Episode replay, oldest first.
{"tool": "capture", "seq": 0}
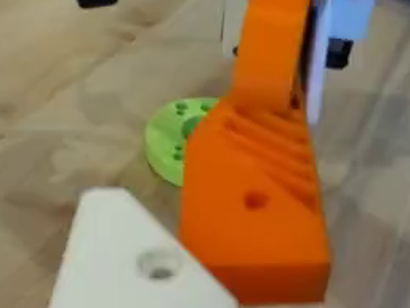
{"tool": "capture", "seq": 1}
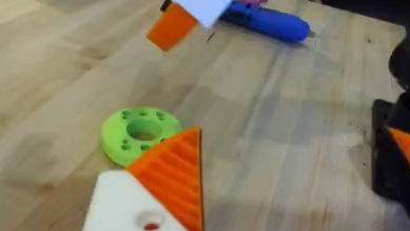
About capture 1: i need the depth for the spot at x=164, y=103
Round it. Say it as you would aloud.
Forty-nine centimetres.

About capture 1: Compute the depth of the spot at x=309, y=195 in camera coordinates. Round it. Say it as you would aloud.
Forty centimetres.

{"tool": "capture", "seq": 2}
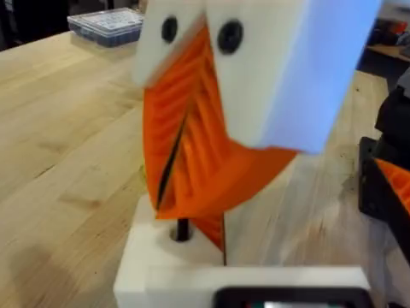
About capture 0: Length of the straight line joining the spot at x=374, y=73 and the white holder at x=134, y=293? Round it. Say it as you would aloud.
Forty-eight centimetres.

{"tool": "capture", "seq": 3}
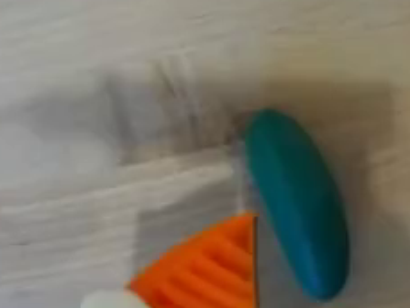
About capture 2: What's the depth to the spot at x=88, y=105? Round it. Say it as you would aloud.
Fifty-two centimetres.

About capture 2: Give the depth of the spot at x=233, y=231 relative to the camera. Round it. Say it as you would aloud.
Thirty-five centimetres.

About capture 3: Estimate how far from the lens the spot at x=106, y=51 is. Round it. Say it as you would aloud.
Thirty-one centimetres.

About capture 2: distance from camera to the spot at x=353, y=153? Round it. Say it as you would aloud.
Fifty-two centimetres.

